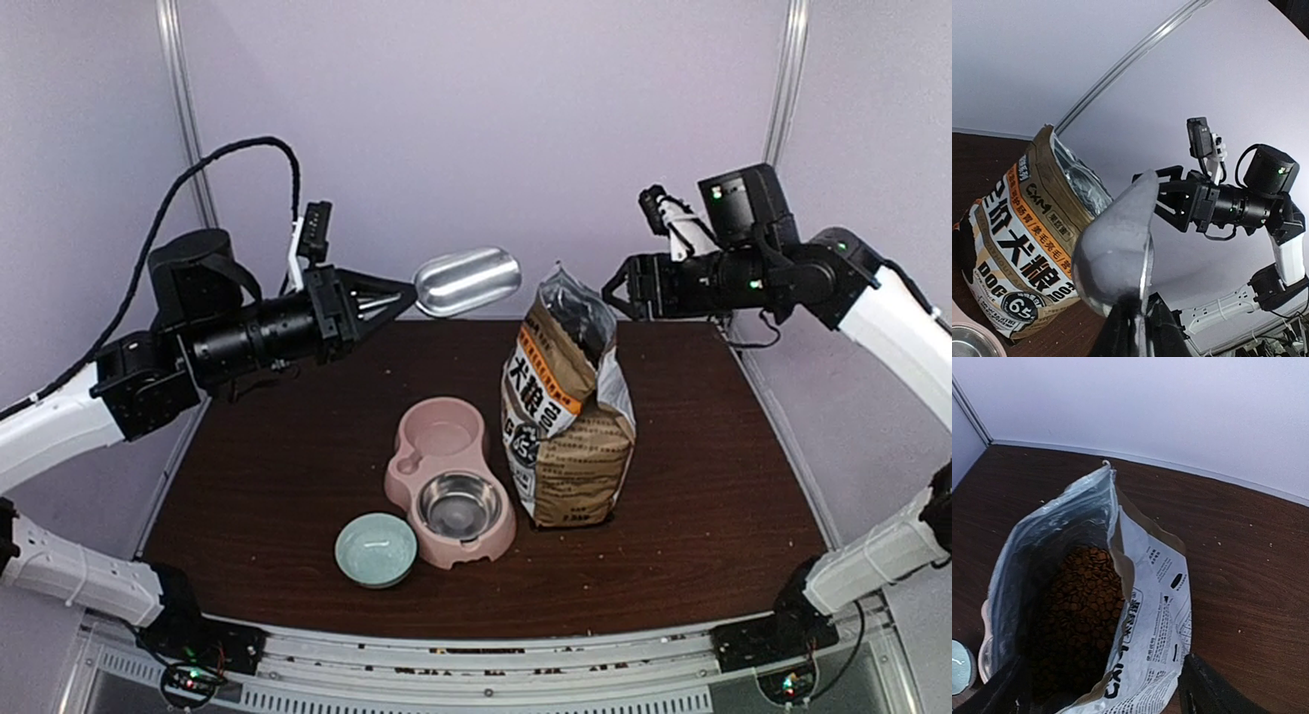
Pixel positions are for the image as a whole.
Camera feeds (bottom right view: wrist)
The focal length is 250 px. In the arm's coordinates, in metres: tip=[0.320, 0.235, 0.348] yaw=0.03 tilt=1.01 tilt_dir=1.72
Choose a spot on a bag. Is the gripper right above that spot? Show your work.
Bag: at (1156, 610)
Spot straight below the gripper: (1128, 673)
Error right in the picture ~ 0.025 m
Error up in the picture ~ 0.051 m
Picture right, in the arm's axes = (cos(yaw), sin(yaw)) = (cos(0.03), sin(0.03)) = (1.000, 0.030)
Picture up, in the arm's axes = (-sin(yaw), cos(yaw)) = (-0.030, 1.000)
Move = error right * picture right + error up * picture up = 0.025 * (1.000, 0.030) + 0.051 * (-0.030, 1.000) = (0.023, 0.052) m
Goal = tip + move = (0.320, 0.235) + (0.023, 0.052) = (0.343, 0.287) m
Length of the move = sqrt(0.023**2 + 0.052**2) = 0.057 m
Lined up (within 0.02 m)? 0.057 >= 0.02, so no
